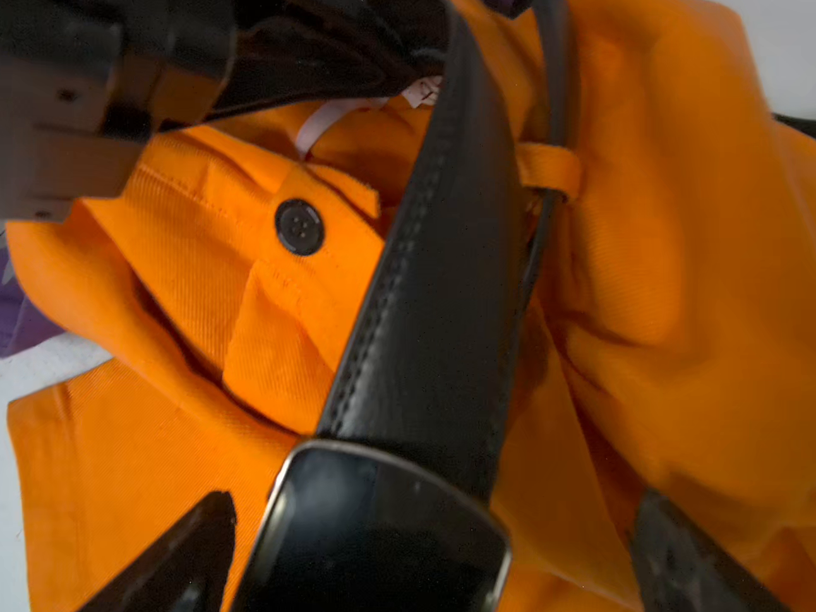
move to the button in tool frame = left by 47 millimetres, up by 35 millimetres, forward by 74 millimetres
